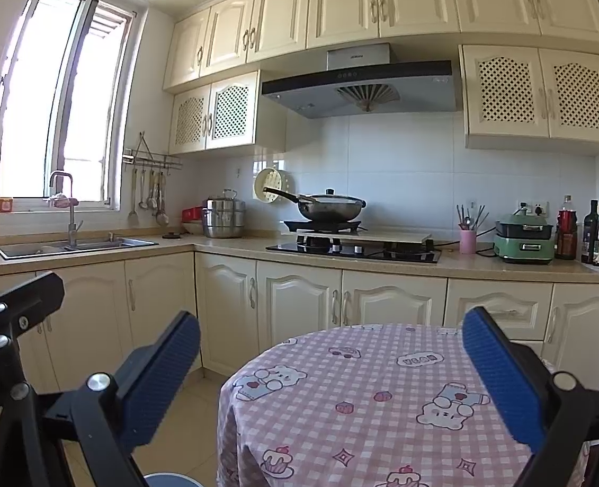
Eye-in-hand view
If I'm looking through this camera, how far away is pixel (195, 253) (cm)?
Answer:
around 165 cm
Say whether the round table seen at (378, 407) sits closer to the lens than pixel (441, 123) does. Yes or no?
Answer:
yes
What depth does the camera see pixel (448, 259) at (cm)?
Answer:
around 125 cm
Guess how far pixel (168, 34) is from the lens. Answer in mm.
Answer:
around 1877 mm
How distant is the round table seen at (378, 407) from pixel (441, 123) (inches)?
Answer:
around 62 in
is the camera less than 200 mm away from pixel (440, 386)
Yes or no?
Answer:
no
